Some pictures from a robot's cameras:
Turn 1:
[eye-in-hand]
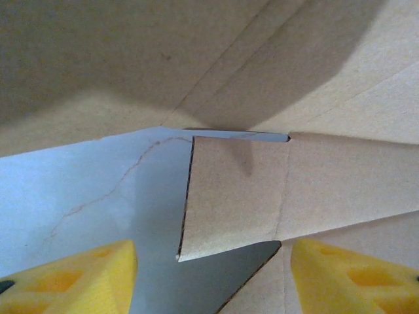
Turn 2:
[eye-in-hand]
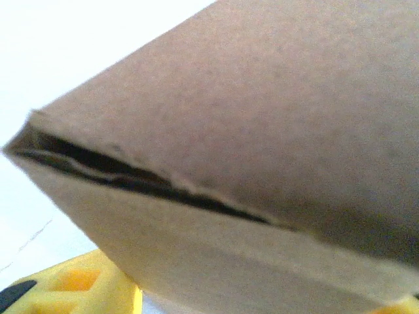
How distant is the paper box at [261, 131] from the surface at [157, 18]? 30.5 centimeters
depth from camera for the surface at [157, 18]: 29.9 centimeters
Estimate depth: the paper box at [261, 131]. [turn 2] 4.8 centimeters
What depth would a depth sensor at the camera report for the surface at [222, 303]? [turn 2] 7.0 centimeters
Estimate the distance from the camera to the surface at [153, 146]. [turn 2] 4.7 centimeters
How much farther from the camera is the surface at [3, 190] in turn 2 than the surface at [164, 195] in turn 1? 3.7 centimeters
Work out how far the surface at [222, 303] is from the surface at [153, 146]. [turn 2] 4.9 centimeters
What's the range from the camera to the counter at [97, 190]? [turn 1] 12.2 centimeters
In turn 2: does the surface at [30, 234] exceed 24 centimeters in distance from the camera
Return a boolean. false
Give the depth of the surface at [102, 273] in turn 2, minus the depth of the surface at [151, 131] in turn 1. -6.6 centimeters
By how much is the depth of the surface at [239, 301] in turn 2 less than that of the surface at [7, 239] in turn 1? 4.1 centimeters
